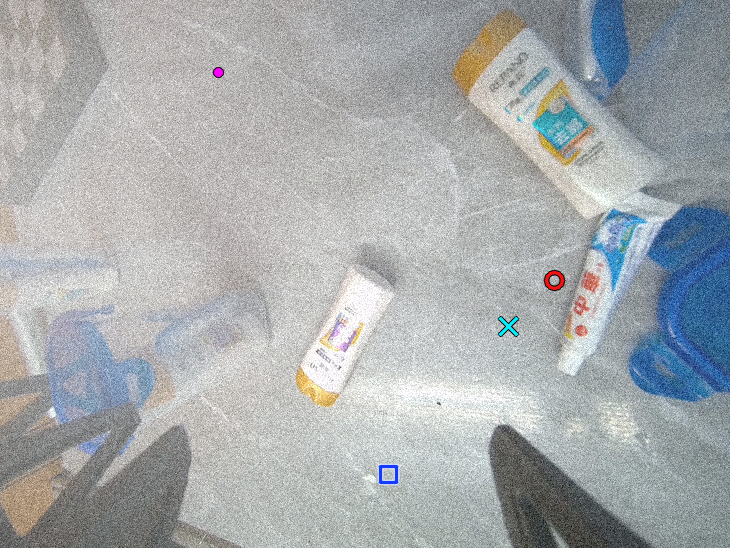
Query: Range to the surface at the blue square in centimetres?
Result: about 27.7 cm
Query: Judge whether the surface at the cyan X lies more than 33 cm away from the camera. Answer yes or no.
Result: no
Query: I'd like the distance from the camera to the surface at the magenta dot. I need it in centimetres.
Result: about 28.9 cm
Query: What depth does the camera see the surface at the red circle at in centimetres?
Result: about 21.2 cm
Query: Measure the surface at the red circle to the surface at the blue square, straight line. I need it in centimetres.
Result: about 20.1 cm
